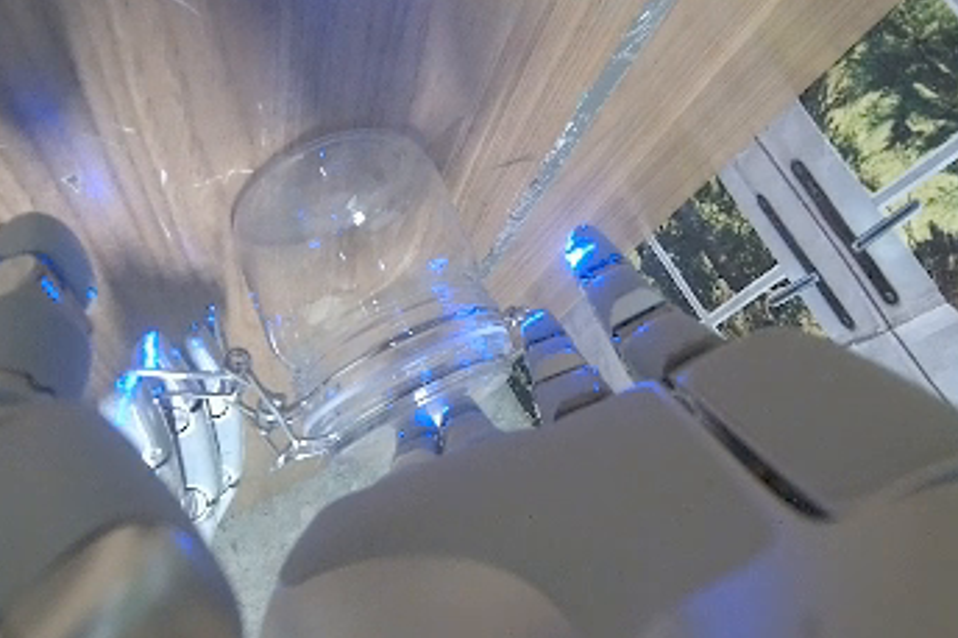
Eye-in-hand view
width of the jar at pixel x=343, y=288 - 7 centimeters.
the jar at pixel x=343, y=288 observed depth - 18 centimeters.
